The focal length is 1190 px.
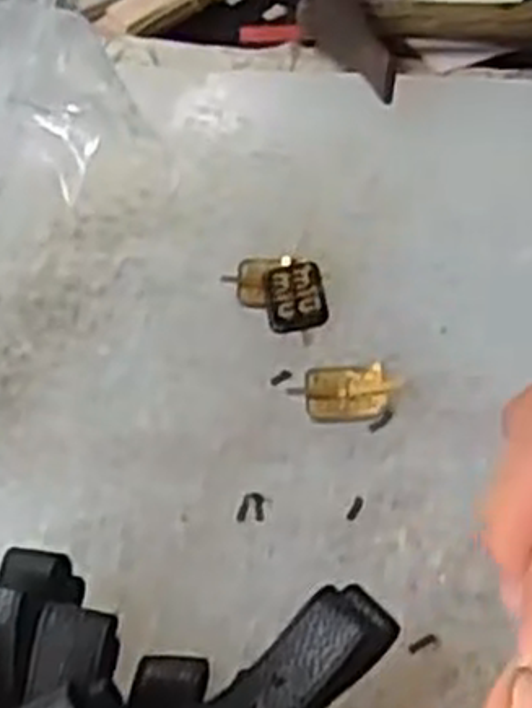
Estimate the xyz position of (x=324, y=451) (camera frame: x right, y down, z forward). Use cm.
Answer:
(1.7, 2.8, 34.7)

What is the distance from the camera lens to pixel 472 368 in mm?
357

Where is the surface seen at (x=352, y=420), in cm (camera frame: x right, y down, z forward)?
(2.5, 2.0, 35.0)

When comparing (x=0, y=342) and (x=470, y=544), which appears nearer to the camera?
(x=470, y=544)

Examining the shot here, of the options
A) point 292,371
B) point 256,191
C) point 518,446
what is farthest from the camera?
point 256,191

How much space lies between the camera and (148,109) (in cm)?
44.3

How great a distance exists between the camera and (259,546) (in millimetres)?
332

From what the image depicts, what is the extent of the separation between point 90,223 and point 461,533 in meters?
0.17

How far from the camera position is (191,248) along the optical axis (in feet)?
1.32

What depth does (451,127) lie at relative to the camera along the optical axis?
1.377 ft

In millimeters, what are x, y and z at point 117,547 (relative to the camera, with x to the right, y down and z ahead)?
(-41, 54, 339)

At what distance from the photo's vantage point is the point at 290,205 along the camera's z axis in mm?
404

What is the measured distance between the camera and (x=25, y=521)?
347 millimetres

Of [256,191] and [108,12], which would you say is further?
[108,12]

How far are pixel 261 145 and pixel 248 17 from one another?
13.5cm

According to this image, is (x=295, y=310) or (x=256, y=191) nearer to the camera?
(x=295, y=310)

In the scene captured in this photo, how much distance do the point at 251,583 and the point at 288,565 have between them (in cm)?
1.1

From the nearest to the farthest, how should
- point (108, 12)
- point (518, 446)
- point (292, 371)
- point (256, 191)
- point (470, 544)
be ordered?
point (518, 446) < point (470, 544) < point (292, 371) < point (256, 191) < point (108, 12)

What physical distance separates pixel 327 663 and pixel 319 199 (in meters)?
0.18

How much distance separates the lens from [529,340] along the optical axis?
0.36 m

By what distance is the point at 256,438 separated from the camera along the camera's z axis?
0.35m

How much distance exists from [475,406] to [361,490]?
0.04m
